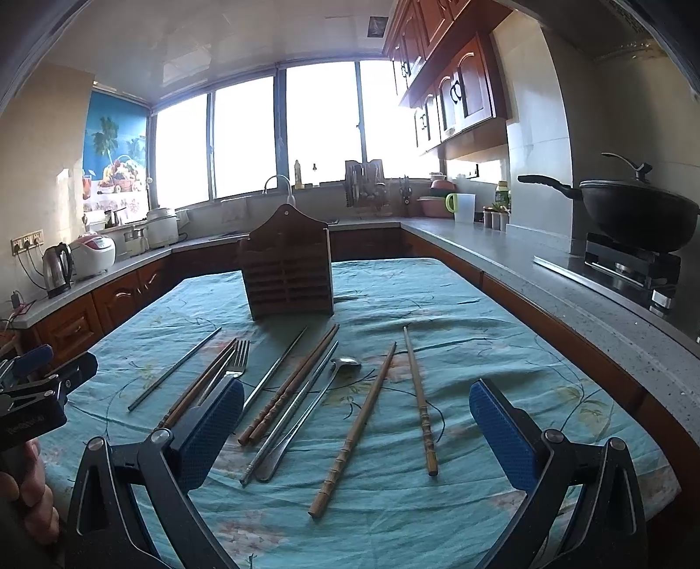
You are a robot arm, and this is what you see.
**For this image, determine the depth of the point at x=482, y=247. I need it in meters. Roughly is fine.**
0.65 meters

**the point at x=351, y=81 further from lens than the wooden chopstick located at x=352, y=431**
Yes

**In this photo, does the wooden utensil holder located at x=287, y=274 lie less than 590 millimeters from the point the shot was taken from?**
Yes

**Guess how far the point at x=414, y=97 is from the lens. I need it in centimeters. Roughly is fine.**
142 centimeters

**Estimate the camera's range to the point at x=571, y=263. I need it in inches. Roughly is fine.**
18 inches

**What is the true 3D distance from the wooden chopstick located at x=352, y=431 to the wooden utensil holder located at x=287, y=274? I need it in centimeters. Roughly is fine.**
28 centimeters

